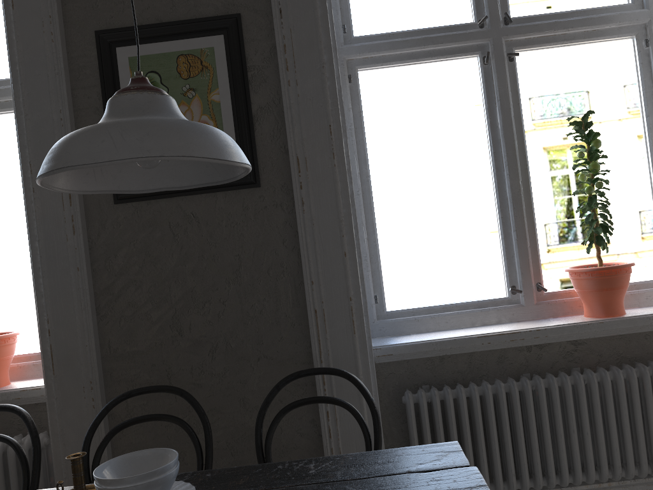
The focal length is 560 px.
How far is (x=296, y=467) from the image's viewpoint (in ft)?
4.87

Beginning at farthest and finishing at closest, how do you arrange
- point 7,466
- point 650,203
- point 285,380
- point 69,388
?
point 650,203, point 7,466, point 69,388, point 285,380

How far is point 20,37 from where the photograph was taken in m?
1.98

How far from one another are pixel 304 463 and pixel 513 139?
5.10 ft

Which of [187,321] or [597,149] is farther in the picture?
[597,149]

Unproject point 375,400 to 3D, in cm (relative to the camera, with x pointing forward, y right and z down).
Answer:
(198, 9, 54)

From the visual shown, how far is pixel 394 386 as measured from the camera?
2.20 meters

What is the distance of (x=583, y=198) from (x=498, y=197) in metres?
4.00

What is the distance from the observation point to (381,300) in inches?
93.8

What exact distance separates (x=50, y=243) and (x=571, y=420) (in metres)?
1.98

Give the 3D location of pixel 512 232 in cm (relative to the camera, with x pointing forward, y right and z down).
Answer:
(237, 68, -5)

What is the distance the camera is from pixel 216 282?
199 centimetres

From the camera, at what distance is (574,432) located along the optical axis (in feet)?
6.84

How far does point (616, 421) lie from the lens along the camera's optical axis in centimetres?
216

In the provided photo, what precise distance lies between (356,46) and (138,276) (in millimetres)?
1278

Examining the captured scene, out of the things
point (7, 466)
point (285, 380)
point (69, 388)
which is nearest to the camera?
point (285, 380)

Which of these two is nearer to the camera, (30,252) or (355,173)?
(30,252)

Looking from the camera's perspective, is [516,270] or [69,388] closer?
[69,388]

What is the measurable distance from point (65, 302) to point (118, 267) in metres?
0.21

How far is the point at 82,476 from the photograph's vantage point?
4.71 ft

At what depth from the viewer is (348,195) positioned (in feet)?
6.47

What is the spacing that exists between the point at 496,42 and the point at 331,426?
1.67 meters

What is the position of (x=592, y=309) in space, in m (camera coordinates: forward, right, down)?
(2.22, 0.95, 0.25)
